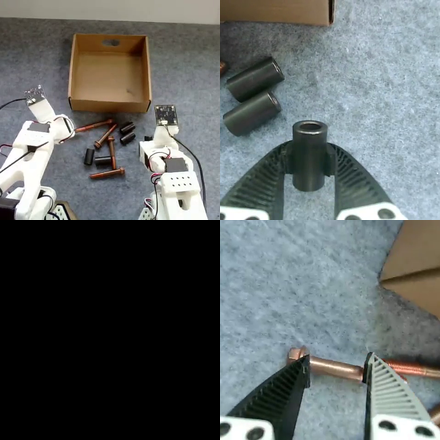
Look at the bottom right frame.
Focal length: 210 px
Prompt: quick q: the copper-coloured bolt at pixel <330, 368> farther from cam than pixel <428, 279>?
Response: yes

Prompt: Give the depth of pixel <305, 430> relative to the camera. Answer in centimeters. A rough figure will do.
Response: approximately 14 cm

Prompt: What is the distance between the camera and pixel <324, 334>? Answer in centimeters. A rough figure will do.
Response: approximately 13 cm

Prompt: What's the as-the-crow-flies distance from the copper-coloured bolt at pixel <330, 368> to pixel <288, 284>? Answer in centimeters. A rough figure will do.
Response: approximately 6 cm

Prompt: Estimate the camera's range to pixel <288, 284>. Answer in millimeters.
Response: approximately 124 mm

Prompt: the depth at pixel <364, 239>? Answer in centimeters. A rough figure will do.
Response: approximately 13 cm

